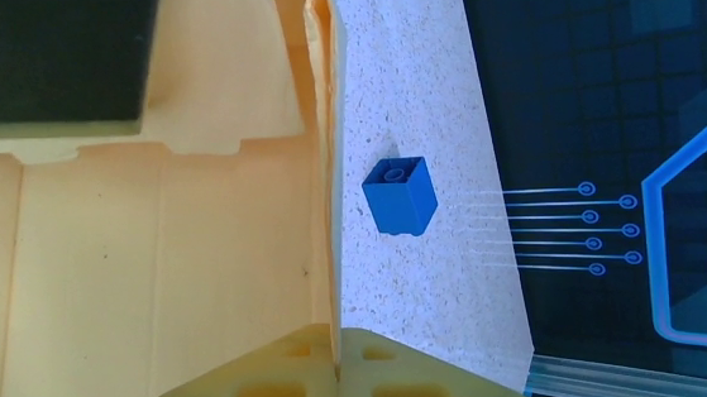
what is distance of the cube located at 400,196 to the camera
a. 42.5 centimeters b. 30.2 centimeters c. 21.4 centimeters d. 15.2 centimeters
b
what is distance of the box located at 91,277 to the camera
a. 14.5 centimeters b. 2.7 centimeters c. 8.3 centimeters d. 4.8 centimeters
a
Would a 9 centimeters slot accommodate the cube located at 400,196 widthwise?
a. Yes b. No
a
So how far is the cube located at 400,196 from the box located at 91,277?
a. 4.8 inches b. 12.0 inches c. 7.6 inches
c
